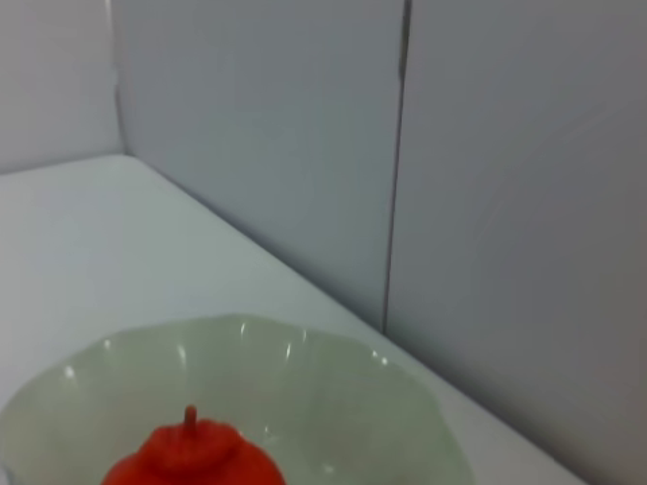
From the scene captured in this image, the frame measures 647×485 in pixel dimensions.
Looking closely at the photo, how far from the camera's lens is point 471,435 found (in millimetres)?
457

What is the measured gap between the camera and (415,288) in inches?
20.82

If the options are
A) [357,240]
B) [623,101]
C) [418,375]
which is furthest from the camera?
[357,240]

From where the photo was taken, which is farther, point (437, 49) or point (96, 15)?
point (96, 15)

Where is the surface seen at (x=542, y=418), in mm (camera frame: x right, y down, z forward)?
(122, 98, 460)

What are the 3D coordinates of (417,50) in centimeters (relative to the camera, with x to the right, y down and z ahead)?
(5.3, -11.0, 47.1)

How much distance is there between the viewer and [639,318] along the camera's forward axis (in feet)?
1.29

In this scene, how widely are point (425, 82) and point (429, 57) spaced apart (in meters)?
0.01

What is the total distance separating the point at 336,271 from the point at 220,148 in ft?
0.54

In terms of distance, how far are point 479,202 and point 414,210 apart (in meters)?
0.06

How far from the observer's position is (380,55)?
0.50 m

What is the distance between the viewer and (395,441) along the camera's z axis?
40.2 cm

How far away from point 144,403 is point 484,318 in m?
0.20

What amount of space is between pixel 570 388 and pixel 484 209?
0.11 metres

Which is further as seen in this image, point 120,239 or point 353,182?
point 120,239

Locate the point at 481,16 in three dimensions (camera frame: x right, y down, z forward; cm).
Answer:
(8.1, -11.6, 42.7)

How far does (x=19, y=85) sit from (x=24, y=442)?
472mm

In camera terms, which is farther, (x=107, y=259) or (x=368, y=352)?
(x=107, y=259)

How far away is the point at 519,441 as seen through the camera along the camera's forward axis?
17.94 inches

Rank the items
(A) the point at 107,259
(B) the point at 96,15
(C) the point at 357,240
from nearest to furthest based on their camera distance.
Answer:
(C) the point at 357,240, (A) the point at 107,259, (B) the point at 96,15

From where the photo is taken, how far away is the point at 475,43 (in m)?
0.43

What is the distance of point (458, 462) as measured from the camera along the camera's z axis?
36.4 cm

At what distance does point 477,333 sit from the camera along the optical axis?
0.49m
